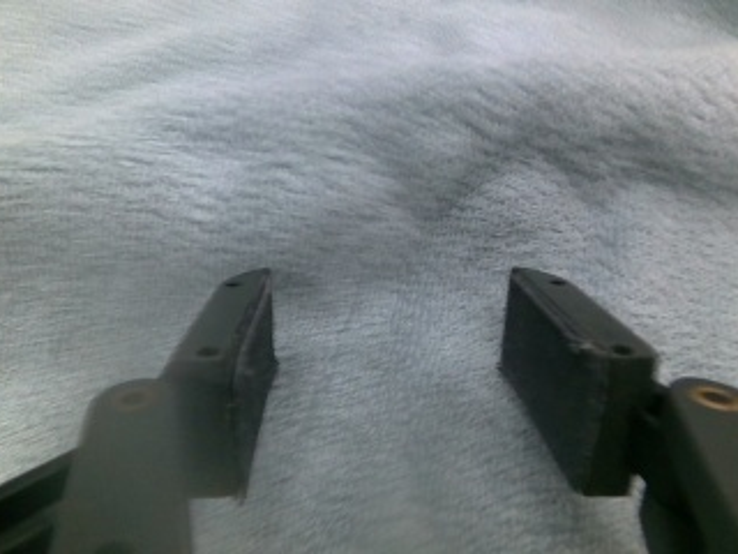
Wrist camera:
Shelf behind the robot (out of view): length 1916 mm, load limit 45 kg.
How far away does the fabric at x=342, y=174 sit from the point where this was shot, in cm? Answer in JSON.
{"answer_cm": 12.4}

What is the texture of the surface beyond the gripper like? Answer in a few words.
Soft, fuzzy and plush

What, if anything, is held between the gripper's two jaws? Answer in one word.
Nothing

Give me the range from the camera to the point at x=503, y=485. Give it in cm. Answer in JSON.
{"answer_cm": 9.0}

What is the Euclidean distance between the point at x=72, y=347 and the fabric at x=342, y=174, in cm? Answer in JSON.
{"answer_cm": 7.8}

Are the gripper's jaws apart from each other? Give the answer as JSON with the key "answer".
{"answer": "yes"}

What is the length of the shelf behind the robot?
1916 mm

